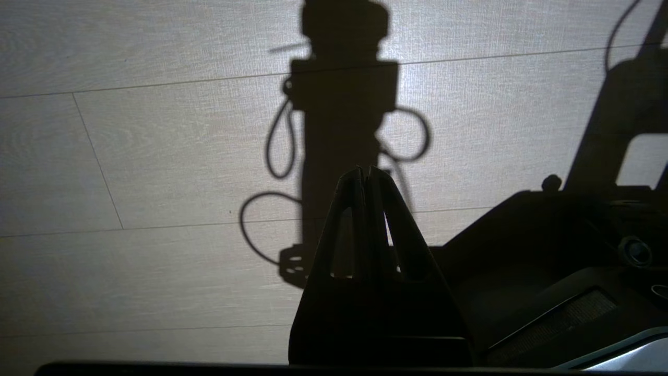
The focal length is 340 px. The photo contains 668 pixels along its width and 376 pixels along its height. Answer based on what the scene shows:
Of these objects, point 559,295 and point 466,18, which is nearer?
point 559,295

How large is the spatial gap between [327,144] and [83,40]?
0.32 m

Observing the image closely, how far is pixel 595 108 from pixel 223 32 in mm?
457

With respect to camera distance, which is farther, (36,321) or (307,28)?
(36,321)

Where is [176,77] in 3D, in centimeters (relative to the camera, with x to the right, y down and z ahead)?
(-19.2, -13.8, 41.2)

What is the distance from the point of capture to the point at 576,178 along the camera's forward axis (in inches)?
17.72

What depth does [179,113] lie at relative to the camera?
429 mm

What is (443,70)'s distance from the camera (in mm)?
402

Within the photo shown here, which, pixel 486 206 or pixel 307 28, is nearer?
pixel 307 28

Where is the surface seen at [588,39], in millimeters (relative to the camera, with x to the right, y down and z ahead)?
(290, -172, 385)

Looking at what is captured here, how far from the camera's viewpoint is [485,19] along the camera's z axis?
38.0 centimetres

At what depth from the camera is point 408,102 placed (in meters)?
0.42

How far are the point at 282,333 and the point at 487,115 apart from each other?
461 millimetres

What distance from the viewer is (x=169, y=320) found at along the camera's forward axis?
0.57 m

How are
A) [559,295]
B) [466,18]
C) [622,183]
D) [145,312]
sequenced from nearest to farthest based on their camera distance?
[559,295] < [466,18] < [622,183] < [145,312]

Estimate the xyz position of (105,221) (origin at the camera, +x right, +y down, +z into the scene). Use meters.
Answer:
(-0.337, 0.046, 0.498)

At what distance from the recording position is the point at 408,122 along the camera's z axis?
16.84 inches

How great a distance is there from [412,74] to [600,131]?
251 millimetres

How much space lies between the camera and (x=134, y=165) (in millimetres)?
461

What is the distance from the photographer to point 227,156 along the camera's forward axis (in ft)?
1.48

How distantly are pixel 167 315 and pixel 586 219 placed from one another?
63.4 centimetres

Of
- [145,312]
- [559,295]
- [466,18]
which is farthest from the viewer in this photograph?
[145,312]

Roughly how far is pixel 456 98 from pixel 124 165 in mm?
445
